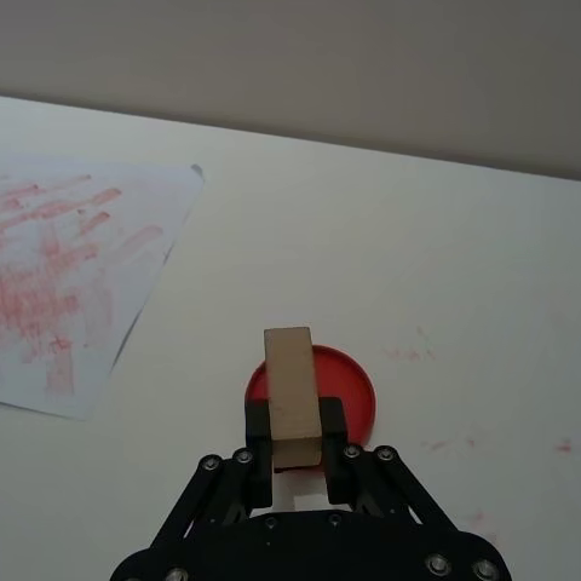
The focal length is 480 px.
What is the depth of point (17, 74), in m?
0.428
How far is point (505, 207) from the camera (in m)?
0.318
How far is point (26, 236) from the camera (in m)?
0.324
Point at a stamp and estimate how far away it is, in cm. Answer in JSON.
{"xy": [292, 392], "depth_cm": 17.0}
